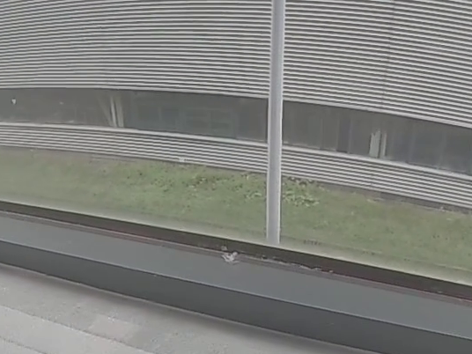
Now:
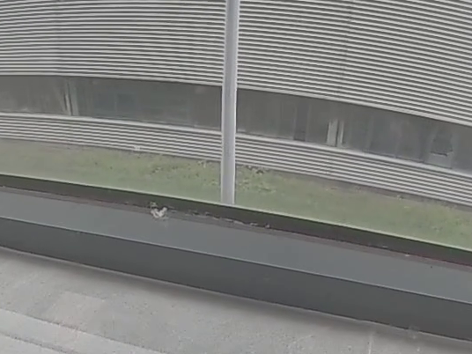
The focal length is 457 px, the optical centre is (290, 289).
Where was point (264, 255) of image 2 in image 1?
[329, 300]
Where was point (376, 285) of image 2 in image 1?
[432, 330]
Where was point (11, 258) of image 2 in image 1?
[87, 294]
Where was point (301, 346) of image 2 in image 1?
out of view
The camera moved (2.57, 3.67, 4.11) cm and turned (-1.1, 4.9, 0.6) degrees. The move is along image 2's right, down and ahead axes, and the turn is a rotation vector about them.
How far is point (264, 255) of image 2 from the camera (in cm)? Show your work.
In image 1: (329, 300)
Lens distortion: small
Corrected for the turn = (329, 300) rotated by (1.1, -4.9, -0.6) degrees = (290, 291)
Disparity in y = 291 - 255 = 36 px
Pixels from centre = 291 - 289 = 2 px
Depth = (focal length × move down - pixels from centre × move ahead) / disparity = (457 × 3.67 - 2 × 4.11) / 36 = (1677.19 - 8.22) / 36 = 1668.97 / 36 = 46.4 cm
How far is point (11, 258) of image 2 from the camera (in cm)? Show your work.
In image 1: (87, 294)
Lens distortion: too large to triangulate
Estimated depth ≈ 49.5 cm
